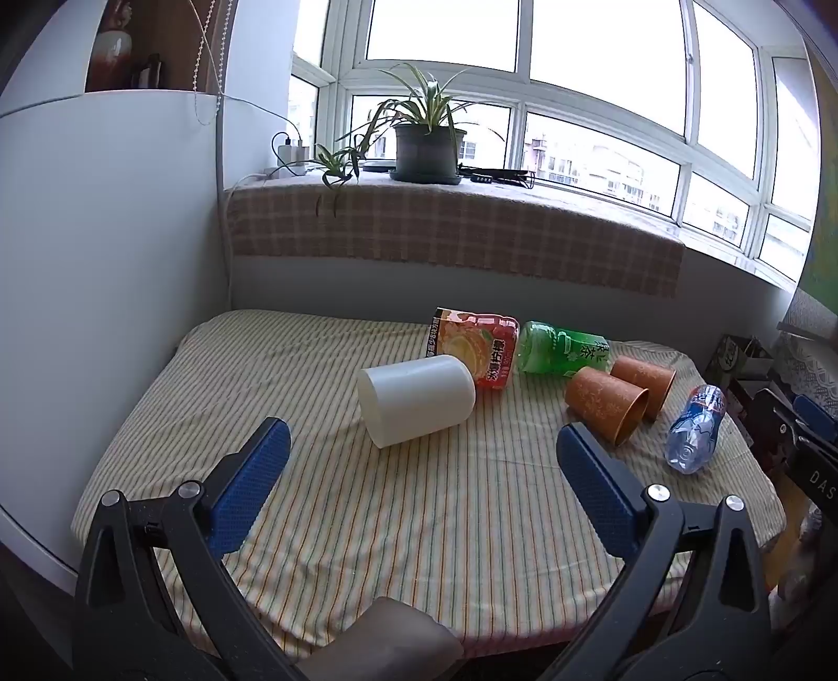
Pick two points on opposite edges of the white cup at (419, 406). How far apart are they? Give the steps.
Real size: about 6.8 cm
Edge pixels: (410, 360), (425, 434)
Size in the image = sqrt((425 - 410)^2 + (434 - 360)^2) = 76 px
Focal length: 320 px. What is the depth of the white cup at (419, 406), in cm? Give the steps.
Depth = focal length * real size / size in the image = 320 * 6.8 / 76 = 28.6 cm
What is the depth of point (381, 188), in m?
0.492
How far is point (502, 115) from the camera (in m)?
1.039
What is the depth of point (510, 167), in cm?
111.7
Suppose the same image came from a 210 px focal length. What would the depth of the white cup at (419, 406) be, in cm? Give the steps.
Depth = focal length * real size / size in the image = 210 * 6.8 / 76 = 18.8 cm
